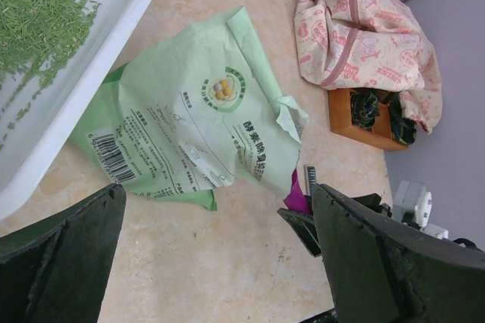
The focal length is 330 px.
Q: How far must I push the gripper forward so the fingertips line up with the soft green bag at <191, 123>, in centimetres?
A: 15.3
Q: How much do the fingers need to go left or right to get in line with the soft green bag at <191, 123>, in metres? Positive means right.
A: -0.027
